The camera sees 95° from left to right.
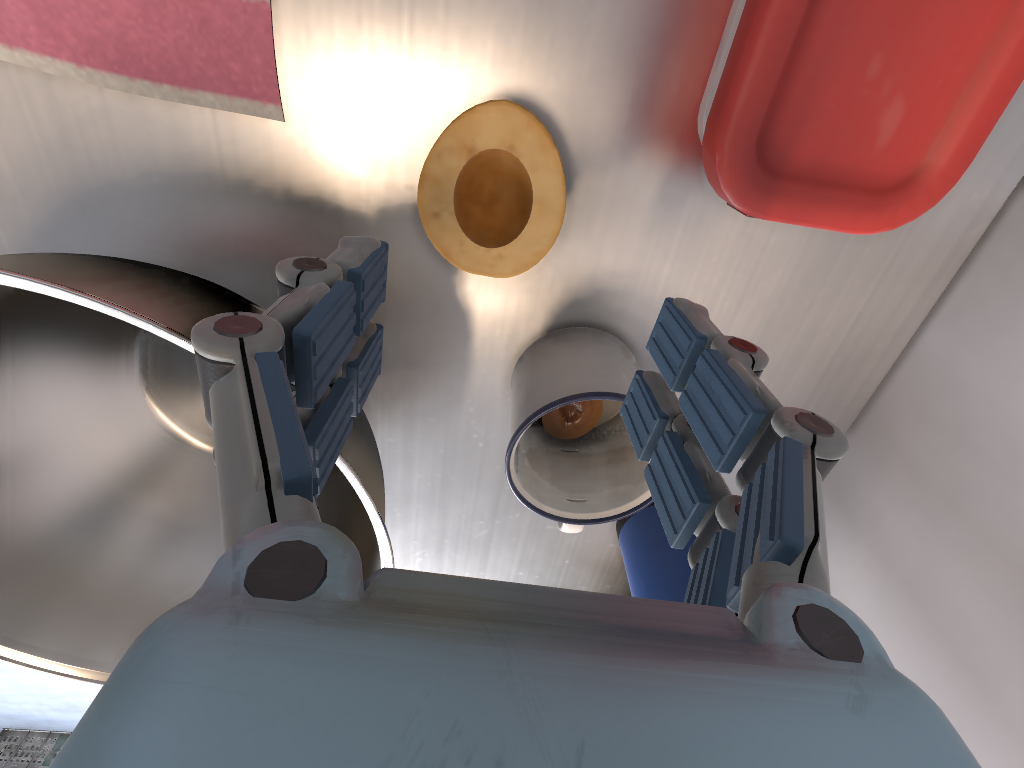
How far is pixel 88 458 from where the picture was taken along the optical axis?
298 mm

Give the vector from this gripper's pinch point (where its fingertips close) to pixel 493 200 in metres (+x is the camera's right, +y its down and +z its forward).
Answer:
(-0.010, -0.079, 0.077)

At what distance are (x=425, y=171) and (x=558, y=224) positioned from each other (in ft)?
0.21

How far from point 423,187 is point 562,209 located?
0.06 metres

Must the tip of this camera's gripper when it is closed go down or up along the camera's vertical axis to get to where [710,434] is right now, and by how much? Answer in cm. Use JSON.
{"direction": "down", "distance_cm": 2.1}

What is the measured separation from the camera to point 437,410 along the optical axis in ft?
1.05

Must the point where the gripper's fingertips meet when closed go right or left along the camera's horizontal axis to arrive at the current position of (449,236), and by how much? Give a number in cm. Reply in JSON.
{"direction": "left", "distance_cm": 3.1}

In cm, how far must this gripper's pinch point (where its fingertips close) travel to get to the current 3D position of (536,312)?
13.6

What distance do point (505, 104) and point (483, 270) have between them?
70 millimetres

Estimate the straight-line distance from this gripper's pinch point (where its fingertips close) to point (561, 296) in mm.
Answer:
136

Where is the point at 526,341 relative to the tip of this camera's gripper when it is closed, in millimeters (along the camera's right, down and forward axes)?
(7, -17, 142)

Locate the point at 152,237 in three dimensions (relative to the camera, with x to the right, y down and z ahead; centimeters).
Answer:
(-19.4, -7.9, 25.5)

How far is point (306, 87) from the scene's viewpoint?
21.8 centimetres

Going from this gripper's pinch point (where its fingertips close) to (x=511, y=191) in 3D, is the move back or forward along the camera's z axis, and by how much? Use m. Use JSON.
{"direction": "forward", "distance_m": 0.074}

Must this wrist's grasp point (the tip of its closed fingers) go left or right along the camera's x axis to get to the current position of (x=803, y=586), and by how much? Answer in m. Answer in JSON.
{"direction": "right", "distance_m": 0.036}

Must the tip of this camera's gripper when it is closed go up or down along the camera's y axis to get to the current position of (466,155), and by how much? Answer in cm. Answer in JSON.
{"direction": "up", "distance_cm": 8.8}

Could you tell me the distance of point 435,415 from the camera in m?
0.32

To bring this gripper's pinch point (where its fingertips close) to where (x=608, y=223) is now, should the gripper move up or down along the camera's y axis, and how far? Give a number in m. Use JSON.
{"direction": "up", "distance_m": 0.077}

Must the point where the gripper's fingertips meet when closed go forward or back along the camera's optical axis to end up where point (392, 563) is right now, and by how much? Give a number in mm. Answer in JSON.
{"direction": "forward", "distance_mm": 62}

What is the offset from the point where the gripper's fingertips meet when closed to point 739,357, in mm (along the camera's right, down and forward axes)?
(57, 2, -27)
